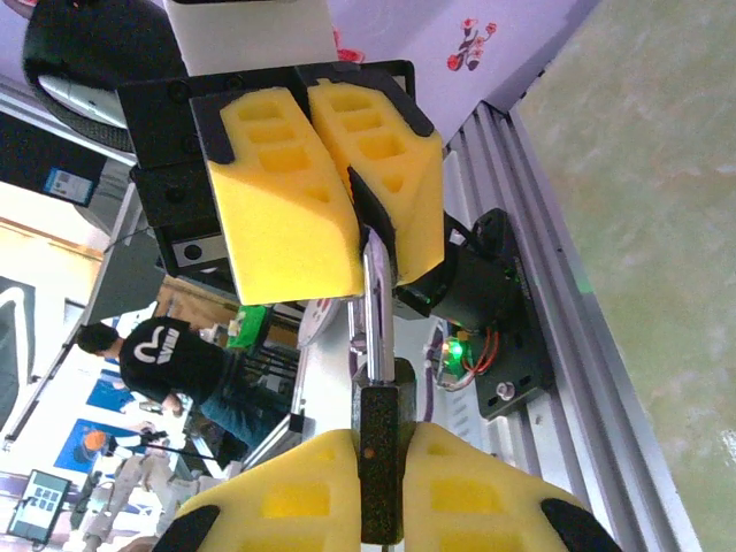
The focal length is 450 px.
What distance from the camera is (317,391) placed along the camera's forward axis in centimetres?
75.0

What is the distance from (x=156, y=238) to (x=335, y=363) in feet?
1.941

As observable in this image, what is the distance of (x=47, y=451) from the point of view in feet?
9.685

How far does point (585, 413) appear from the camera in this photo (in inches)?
10.92

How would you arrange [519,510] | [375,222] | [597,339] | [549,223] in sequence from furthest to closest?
[549,223], [597,339], [375,222], [519,510]

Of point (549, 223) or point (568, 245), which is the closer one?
point (568, 245)

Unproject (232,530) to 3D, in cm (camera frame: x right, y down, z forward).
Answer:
(-1.8, 3.4, 5.9)

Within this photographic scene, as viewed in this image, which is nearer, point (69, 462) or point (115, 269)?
point (115, 269)

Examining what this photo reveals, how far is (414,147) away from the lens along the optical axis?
10.1 centimetres

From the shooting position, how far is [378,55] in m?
0.554

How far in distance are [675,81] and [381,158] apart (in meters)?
0.313

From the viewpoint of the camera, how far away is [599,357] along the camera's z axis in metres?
0.289

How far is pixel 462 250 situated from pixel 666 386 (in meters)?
0.170

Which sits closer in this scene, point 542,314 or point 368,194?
point 368,194

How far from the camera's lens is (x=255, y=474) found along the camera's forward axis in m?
0.072

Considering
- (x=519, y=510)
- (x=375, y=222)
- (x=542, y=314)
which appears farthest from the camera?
(x=542, y=314)

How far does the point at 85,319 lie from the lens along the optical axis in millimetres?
854

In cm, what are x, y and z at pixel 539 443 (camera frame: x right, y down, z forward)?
(11.4, 11.2, 30.0)

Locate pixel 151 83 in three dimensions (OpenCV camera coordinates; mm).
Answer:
(-63, -55, 126)

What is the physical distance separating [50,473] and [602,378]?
9.777 ft

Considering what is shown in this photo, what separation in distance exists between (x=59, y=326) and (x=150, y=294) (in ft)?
10.447

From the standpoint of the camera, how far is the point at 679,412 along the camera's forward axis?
0.226m

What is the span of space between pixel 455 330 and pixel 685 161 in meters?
0.229
